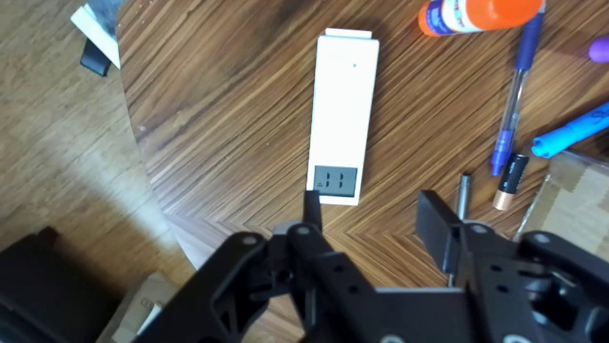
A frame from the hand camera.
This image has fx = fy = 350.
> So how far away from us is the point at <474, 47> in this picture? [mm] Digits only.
268
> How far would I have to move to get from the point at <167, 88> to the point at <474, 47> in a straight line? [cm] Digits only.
23.9
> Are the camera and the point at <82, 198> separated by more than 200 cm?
no
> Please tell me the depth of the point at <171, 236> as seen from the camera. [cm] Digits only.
136.9
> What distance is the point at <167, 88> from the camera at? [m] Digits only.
0.273
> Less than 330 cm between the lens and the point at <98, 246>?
yes
